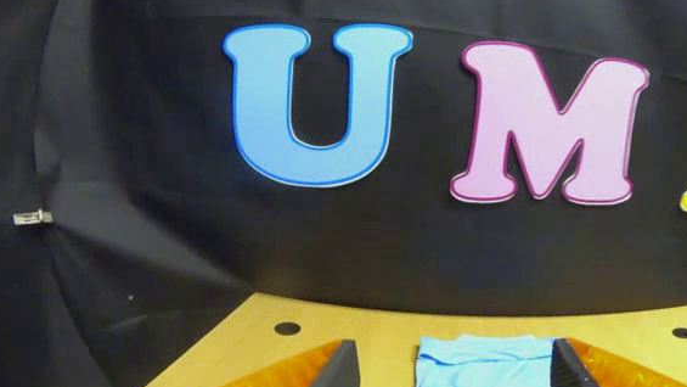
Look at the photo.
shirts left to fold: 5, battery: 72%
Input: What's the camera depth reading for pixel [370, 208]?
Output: 71.9 cm
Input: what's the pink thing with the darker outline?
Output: it's a cutout of the letter m.
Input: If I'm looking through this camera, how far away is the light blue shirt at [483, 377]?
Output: 54.7 cm
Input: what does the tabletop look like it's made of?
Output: it looks like light-coloured wood or a wood-look laminate.
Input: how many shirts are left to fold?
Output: 5 shirts
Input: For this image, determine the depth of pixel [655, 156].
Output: 54.9 cm
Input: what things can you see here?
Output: two big letters, a black backdrop, a table, folded cloth and gripper fingers
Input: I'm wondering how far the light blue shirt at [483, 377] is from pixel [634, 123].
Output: 58.3 cm
